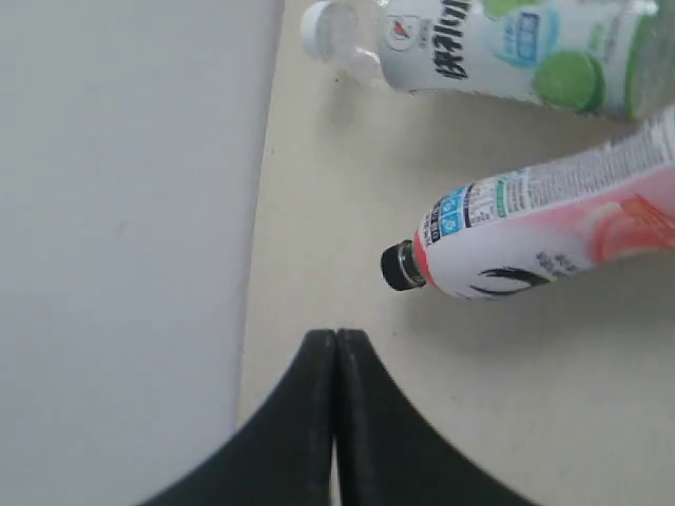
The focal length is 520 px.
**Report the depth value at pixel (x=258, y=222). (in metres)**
0.495m

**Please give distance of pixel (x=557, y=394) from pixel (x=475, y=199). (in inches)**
5.4in

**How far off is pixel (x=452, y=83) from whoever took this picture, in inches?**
11.4in

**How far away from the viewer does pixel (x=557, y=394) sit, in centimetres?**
31.6cm

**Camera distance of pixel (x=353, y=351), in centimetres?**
10.3cm

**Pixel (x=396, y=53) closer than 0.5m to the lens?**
yes

